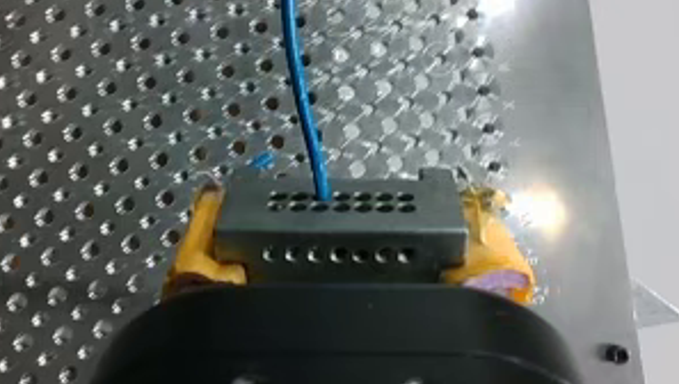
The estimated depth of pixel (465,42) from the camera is 14.6 inches.
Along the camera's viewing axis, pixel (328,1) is 14.5 inches out.
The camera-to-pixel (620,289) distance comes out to 14.9 inches.
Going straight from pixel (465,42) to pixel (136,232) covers 8.0 inches.
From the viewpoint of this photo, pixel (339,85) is 14.3 inches away.
